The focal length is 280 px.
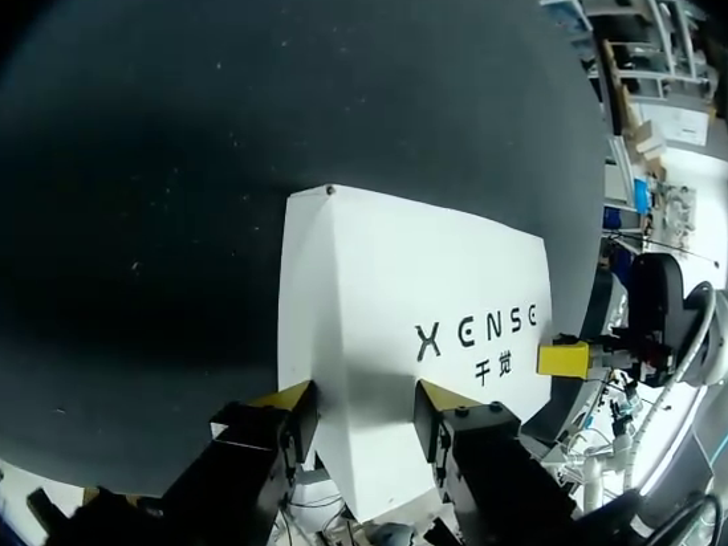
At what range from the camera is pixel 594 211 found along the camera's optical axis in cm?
41.4

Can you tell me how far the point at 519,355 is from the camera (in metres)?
0.173

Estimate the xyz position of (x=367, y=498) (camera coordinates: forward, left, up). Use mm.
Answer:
(96, -2, -102)

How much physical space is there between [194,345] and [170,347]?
0.013 meters

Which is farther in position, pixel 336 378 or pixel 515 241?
pixel 515 241

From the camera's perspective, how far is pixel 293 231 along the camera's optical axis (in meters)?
0.122

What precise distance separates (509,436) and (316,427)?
8.1cm

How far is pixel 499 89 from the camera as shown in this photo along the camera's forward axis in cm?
19.8

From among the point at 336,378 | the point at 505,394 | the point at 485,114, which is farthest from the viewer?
the point at 485,114

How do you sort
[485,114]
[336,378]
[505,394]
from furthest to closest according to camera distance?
[485,114] > [505,394] > [336,378]

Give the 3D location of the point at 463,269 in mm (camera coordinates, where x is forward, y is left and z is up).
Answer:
(137, -51, 2)

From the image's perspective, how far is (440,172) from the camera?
178 mm

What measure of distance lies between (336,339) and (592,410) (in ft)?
13.540

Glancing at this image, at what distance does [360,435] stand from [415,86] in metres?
0.201

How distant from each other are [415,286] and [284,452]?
0.083 meters

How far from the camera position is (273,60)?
0.109 meters

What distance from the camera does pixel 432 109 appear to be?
0.165m

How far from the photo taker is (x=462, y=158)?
0.612 ft

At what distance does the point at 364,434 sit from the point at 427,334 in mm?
51

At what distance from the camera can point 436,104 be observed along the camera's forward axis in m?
0.165

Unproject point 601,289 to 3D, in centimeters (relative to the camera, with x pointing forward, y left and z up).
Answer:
(75.6, -87.7, -4.8)

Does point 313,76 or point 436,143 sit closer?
point 313,76
